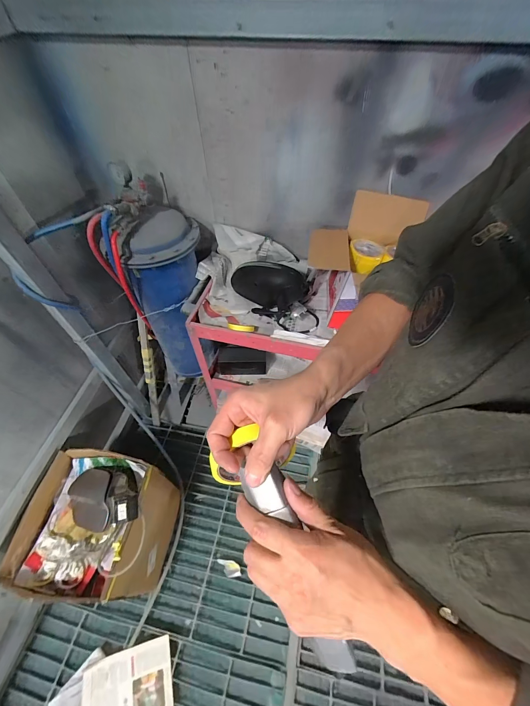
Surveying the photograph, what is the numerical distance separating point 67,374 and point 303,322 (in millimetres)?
835

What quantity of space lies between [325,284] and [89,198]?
843 mm

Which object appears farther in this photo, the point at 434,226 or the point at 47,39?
the point at 47,39

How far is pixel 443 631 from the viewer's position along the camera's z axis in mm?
219

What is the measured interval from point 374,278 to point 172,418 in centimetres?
130.3

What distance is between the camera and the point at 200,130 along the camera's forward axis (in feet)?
2.690

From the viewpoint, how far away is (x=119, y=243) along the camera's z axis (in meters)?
0.814

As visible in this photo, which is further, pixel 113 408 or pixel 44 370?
pixel 113 408

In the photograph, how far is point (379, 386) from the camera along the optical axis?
1.087 ft

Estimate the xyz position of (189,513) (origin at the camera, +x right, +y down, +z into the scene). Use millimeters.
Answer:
(-314, 669, 1227)

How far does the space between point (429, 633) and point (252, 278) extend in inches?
33.13

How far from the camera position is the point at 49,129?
2.732 ft

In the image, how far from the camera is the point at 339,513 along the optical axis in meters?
0.400

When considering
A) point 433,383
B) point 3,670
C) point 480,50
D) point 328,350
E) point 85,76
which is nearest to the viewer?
point 433,383

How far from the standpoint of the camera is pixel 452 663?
0.210m

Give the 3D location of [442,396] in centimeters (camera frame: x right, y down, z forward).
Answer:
(15.2, 3.7, 25.3)

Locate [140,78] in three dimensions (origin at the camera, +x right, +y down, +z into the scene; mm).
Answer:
(-320, -706, 756)

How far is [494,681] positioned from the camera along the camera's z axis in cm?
20.4

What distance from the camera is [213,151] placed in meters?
0.851

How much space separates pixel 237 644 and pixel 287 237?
1.379 meters

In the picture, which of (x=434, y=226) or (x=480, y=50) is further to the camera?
(x=480, y=50)

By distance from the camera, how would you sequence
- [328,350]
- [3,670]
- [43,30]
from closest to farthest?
[328,350], [43,30], [3,670]

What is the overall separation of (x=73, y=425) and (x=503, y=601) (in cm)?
118.8
